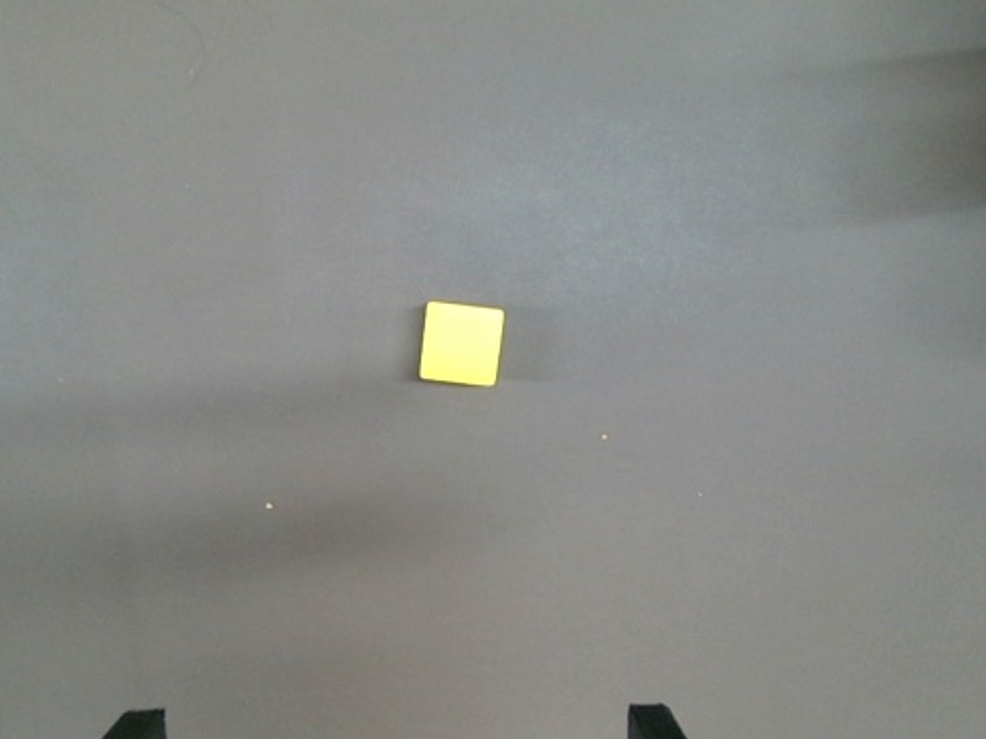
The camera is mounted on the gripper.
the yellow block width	4.8 cm
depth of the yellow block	50.1 cm
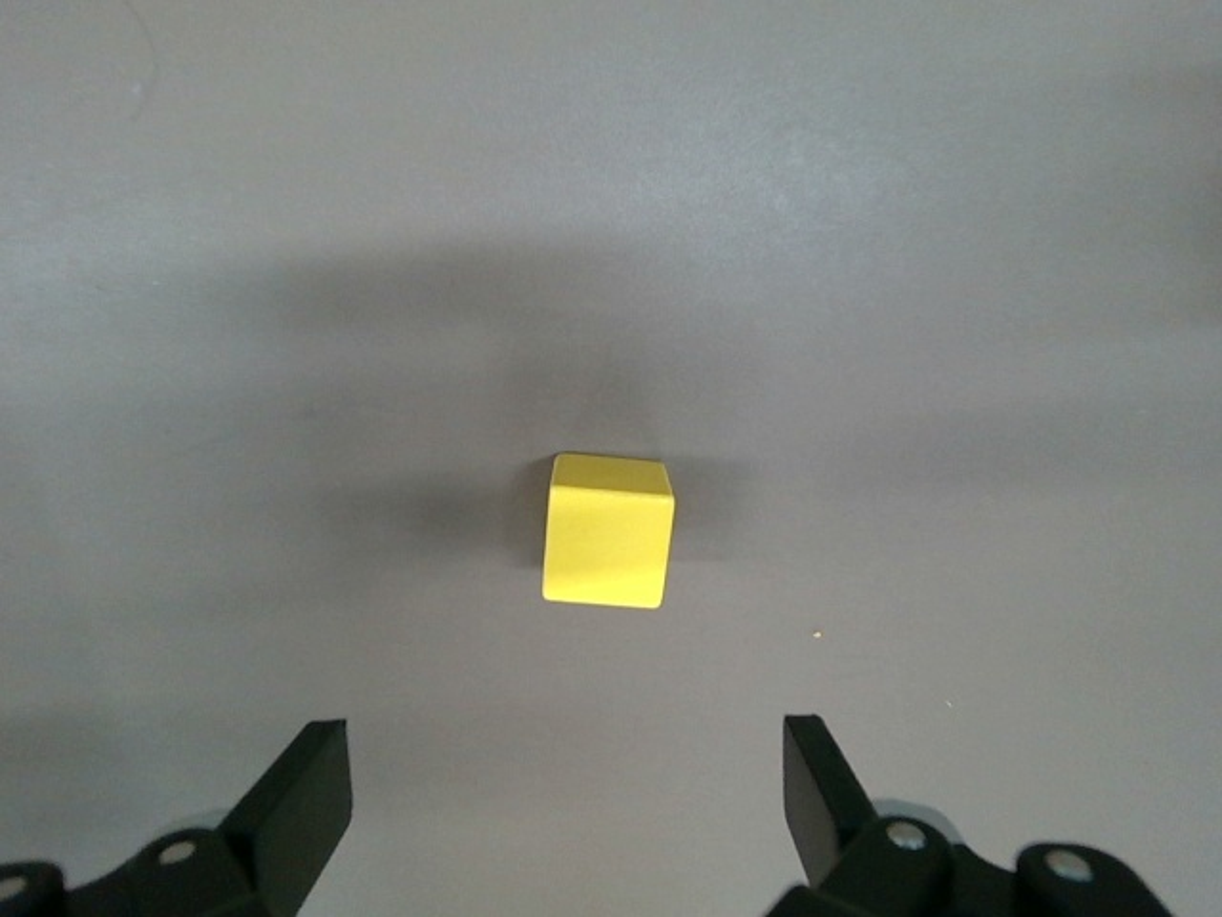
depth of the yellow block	28.9 cm
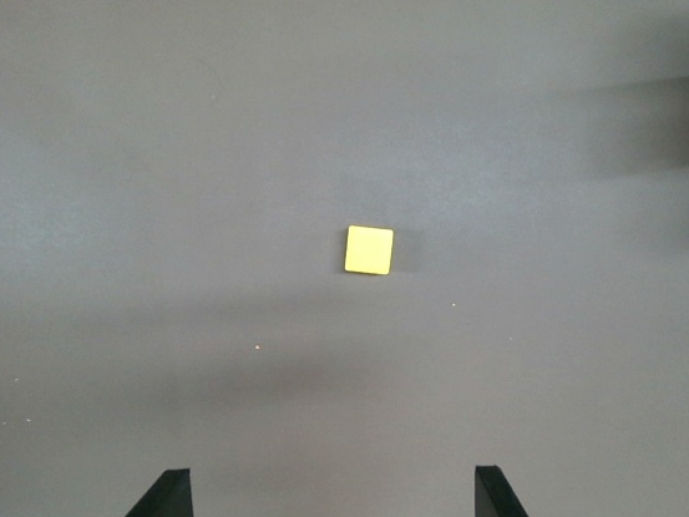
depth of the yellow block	53.4 cm
